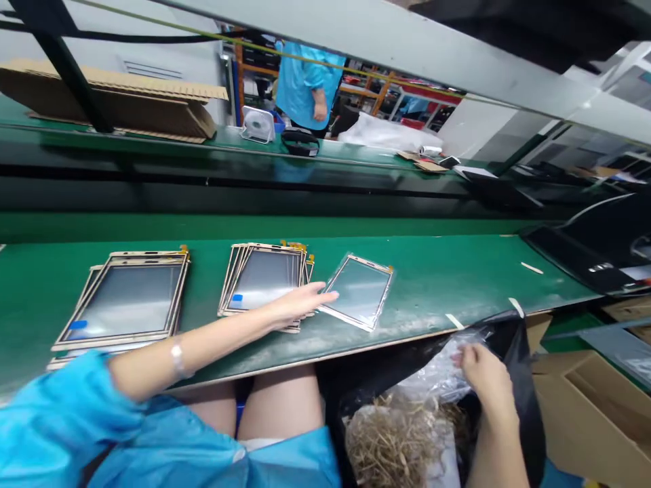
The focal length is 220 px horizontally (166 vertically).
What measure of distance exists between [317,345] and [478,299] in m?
0.436

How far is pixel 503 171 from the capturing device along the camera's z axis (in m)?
1.474

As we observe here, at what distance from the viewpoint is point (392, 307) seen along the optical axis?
0.458 meters

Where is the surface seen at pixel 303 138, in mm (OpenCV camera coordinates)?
(-107, -690, 1069)

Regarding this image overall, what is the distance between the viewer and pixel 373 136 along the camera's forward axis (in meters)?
1.611

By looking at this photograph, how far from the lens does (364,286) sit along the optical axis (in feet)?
3.526

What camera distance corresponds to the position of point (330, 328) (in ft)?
1.273

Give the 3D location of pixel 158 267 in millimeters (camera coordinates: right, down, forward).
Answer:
(-301, 57, 381)

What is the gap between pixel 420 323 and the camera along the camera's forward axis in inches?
17.38

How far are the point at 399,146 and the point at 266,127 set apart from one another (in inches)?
42.45

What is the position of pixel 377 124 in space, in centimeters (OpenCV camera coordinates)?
(37.5, -114.3, 157.7)

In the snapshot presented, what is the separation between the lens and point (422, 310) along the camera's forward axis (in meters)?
0.474

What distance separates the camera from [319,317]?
1.305 ft

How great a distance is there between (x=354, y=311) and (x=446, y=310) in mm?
484

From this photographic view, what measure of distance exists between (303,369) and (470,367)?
31.7 centimetres

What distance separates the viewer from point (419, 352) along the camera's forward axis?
0.482 meters

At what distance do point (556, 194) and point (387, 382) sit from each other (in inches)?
97.27

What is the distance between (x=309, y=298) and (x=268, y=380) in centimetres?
33.7
